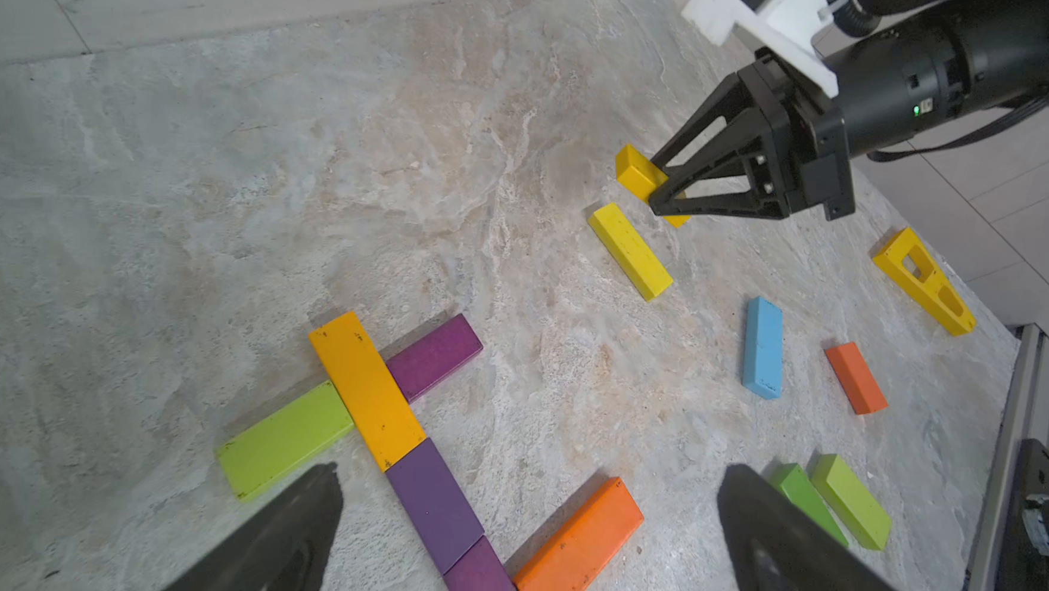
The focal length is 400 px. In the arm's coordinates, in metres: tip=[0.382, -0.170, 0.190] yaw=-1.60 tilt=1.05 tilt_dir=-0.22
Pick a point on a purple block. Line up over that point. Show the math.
Purple block: at (427, 490)
Spot straight below the gripper: (446, 500)
Offset right in the image ≈ -0.011 m
Offset up in the image ≈ 0.005 m
Image right, in the arm's axes = (cos(yaw), sin(yaw)) = (cos(-1.60), sin(-1.60)) = (-0.029, -1.000)
Image up, in the arm's axes = (-sin(yaw), cos(yaw)) = (1.000, -0.029)
Move = offset right × image right + offset up × image up = -0.011 × (-0.029, -1.000) + 0.005 × (1.000, -0.029) = (0.005, 0.011) m
Target = tip + move = (0.382, -0.170) + (0.005, 0.011) = (0.387, -0.159) m
Length of the move = √(0.005² + 0.011²) = 0.012 m
Lined up to begin with (within 0.02 m)? 0.012 < 0.02, so yes
